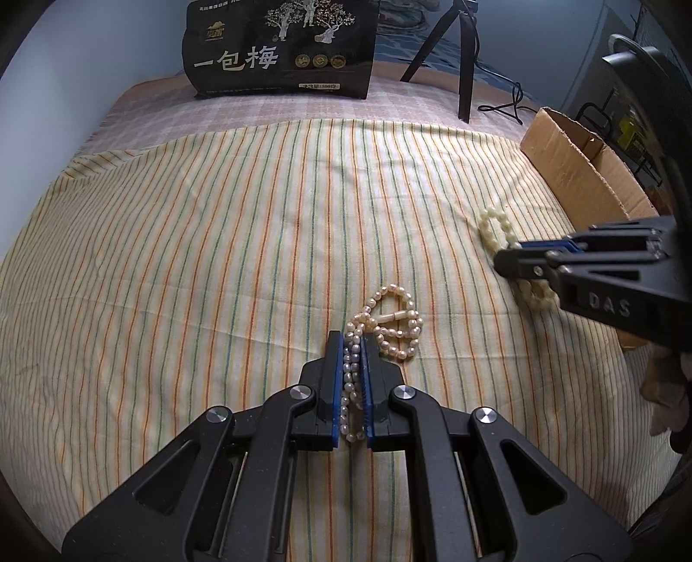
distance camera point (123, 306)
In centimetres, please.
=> 11.1 centimeters.
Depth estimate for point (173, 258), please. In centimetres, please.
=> 13.0 centimeters.
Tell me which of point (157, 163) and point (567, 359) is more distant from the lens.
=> Point (157, 163).
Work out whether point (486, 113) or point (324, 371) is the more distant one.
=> Point (486, 113).
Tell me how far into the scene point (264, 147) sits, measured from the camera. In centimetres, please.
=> 18.7 centimeters.
